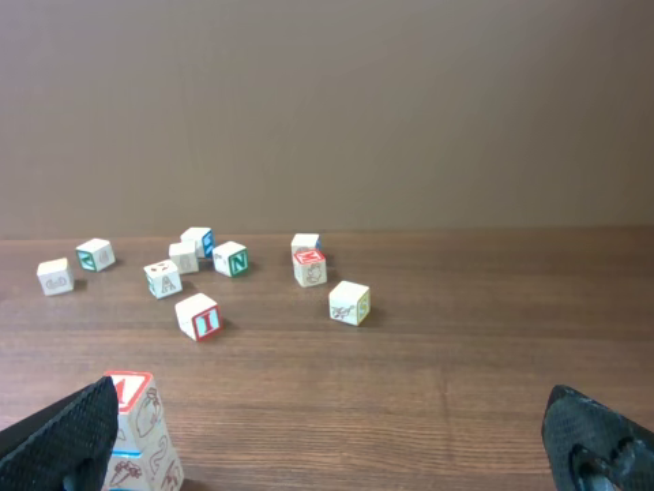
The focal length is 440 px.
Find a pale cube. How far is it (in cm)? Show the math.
Location: (352, 293)
Edge pixels: (330, 298), (370, 308)
Size in the image = √((370 - 330)² + (308 - 298)²) = 41 px
True size ≈ 4.1 cm
Distance = focal length · true size / size in the image = 440 · 4.1 / 41 = 44.0 cm
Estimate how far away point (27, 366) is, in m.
0.401
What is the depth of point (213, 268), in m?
0.558
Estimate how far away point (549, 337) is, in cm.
40.3
